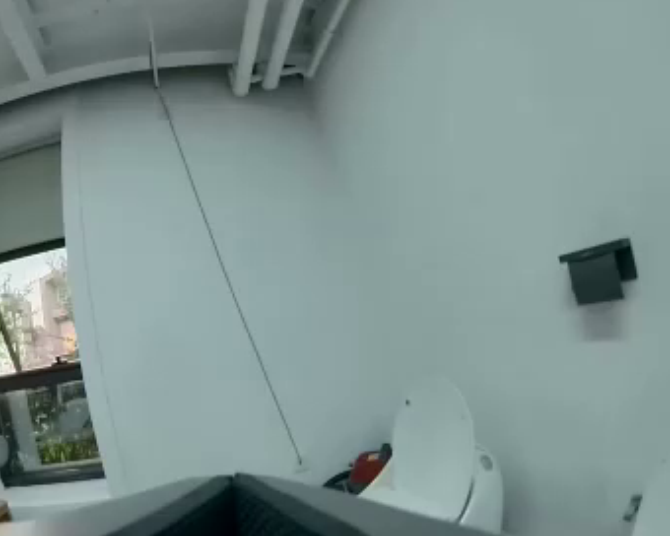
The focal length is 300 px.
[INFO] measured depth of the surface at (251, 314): 136.3 cm
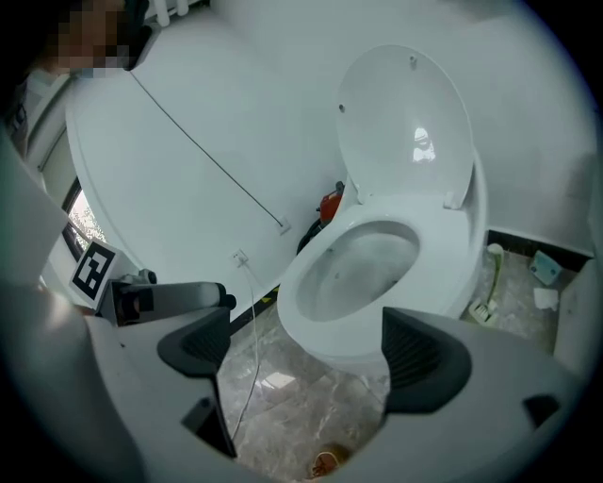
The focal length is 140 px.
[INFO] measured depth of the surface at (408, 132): 22.7 cm
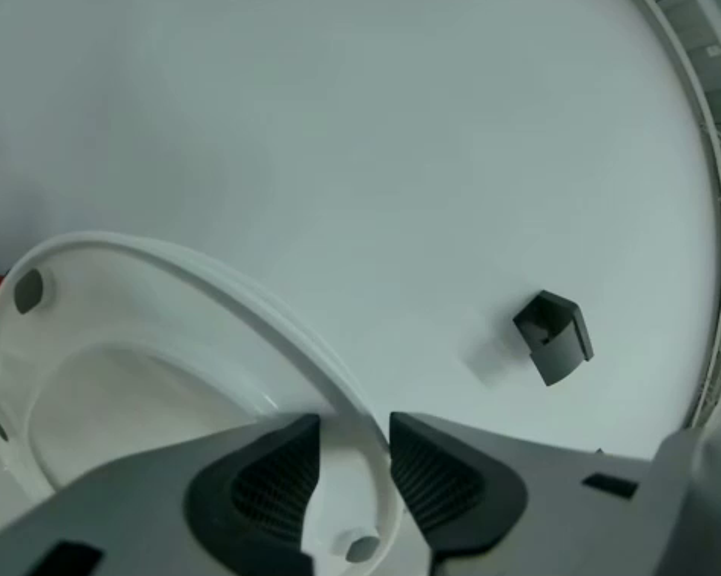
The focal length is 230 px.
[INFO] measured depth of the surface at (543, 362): 37.0 cm
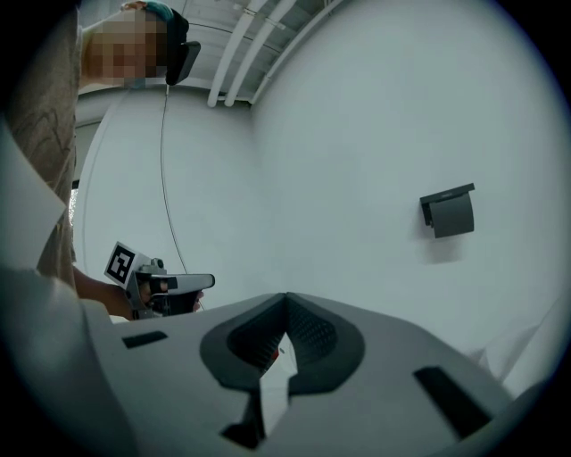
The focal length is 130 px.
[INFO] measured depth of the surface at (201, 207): 86.3 cm
